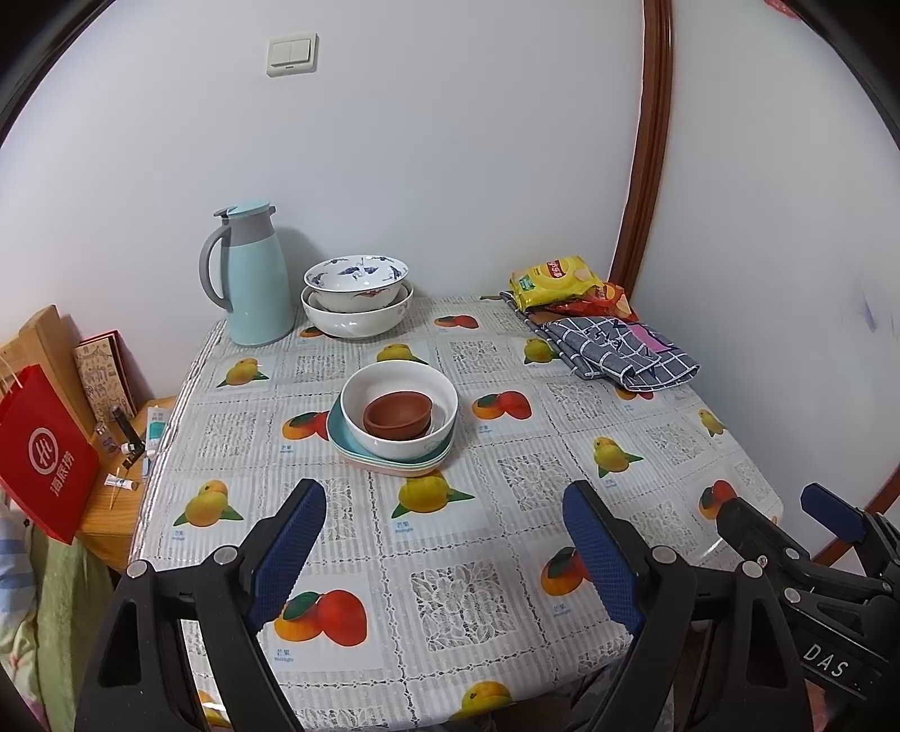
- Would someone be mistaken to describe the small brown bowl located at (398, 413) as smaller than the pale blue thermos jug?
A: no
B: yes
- A
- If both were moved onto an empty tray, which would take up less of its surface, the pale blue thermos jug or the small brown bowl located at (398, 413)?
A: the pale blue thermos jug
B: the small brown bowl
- B
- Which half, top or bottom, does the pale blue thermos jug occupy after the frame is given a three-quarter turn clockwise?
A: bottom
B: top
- A
